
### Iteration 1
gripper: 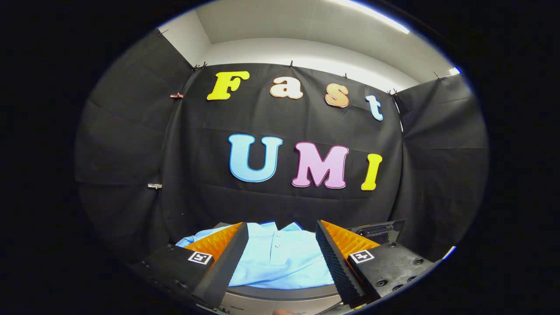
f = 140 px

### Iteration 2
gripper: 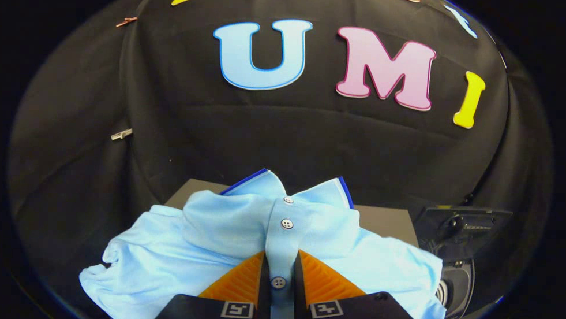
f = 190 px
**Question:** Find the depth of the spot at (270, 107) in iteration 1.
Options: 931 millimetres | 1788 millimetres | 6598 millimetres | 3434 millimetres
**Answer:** 931 millimetres


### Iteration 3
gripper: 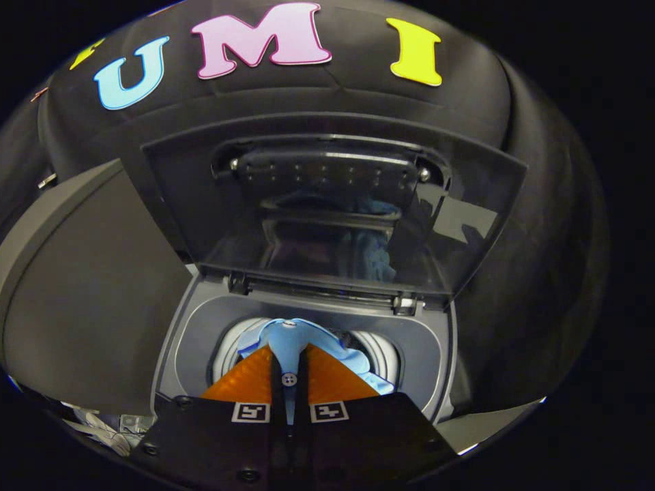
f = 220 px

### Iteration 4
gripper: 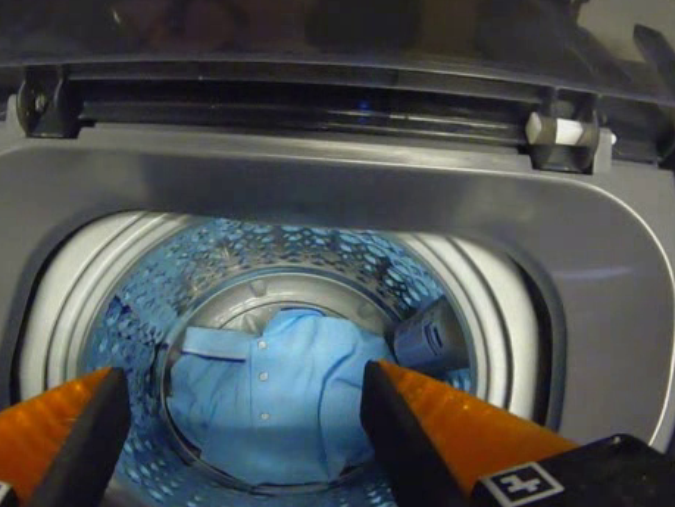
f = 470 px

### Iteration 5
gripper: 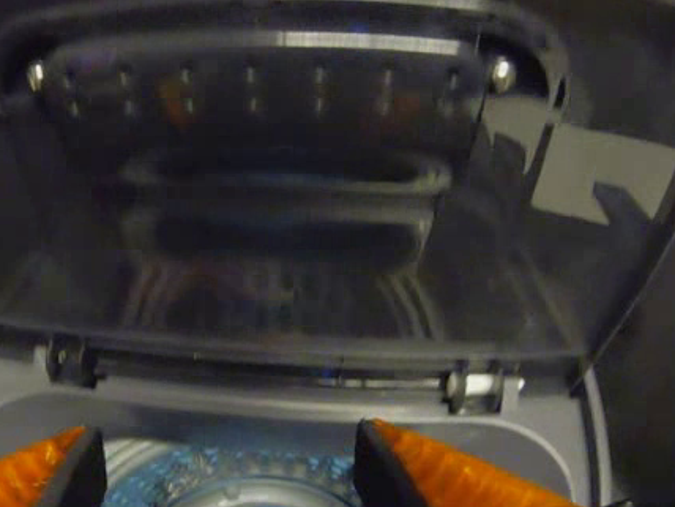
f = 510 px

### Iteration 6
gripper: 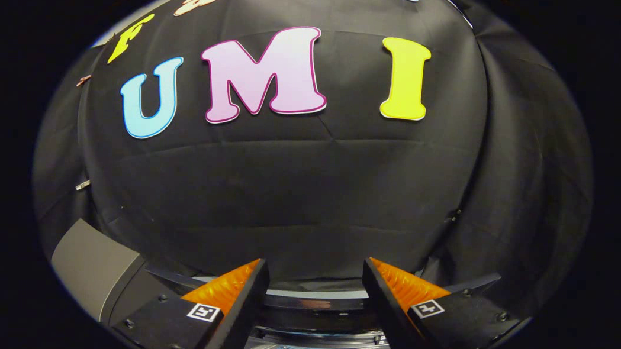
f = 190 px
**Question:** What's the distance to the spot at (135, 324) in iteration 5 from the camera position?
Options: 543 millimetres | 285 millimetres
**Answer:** 285 millimetres

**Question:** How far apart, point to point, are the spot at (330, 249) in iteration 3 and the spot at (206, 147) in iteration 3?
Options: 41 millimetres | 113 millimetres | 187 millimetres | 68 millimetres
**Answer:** 187 millimetres

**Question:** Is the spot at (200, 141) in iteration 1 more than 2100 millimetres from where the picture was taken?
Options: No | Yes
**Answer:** No

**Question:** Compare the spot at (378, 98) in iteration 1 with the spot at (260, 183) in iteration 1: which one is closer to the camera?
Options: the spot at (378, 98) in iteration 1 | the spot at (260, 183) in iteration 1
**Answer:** the spot at (260, 183) in iteration 1

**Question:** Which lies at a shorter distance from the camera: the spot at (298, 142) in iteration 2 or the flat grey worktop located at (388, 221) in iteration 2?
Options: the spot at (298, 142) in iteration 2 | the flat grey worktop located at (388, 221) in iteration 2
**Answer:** the flat grey worktop located at (388, 221) in iteration 2

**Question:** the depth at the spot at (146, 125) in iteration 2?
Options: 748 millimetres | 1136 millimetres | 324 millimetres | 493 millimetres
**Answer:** 748 millimetres

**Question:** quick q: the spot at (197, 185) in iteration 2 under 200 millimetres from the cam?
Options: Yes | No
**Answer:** No

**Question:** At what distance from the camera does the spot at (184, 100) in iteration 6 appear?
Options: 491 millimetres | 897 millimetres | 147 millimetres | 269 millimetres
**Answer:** 491 millimetres

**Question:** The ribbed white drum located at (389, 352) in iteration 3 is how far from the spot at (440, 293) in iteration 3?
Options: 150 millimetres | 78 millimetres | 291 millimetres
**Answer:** 150 millimetres

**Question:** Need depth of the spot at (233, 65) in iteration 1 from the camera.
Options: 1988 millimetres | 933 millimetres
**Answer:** 933 millimetres

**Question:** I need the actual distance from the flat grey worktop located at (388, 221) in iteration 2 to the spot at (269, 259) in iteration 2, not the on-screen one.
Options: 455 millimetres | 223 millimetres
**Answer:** 223 millimetres

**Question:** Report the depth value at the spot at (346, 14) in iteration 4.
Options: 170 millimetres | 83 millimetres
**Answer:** 170 millimetres

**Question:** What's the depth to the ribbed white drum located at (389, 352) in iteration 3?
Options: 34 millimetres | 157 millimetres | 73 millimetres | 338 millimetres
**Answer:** 338 millimetres

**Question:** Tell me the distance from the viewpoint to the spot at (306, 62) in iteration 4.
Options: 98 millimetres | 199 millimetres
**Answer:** 199 millimetres

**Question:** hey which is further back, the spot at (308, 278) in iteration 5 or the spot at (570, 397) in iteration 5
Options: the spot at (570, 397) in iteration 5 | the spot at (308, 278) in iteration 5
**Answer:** the spot at (570, 397) in iteration 5

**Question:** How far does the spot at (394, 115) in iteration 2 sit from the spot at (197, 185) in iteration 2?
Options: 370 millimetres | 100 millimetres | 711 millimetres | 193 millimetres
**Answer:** 711 millimetres

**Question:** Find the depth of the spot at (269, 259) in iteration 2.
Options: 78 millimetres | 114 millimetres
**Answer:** 114 millimetres

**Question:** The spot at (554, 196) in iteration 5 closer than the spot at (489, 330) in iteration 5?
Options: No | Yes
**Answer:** Yes

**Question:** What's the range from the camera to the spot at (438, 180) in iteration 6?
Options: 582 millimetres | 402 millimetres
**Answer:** 582 millimetres

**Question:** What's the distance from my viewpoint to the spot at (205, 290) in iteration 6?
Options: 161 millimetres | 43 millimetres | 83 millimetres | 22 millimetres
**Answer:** 83 millimetres

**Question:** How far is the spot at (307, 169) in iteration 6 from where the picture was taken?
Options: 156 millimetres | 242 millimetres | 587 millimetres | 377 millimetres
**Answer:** 587 millimetres

